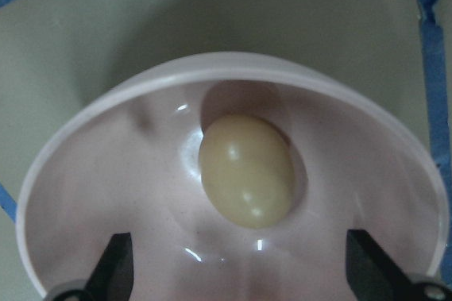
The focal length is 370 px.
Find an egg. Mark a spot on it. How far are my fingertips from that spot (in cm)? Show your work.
Where the fingertips would meet: pixel (236, 243), depth ≈ 16.0 cm
Egg: pixel (245, 164), depth ≈ 15.9 cm
Forward = object depth - fingertip depth = 15.9 - 16.0 = -0.1 cm
Right of the fingertips ≈ 0.4 cm
Down from the fingertips ≈ -3.5 cm
Total distance = √(forward² + right² + down²) = √((-0.1)² + 0.4² + (-3.5)²) = 3.5 cm
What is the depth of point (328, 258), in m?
0.175
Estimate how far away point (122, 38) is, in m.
0.165
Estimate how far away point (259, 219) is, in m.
0.166
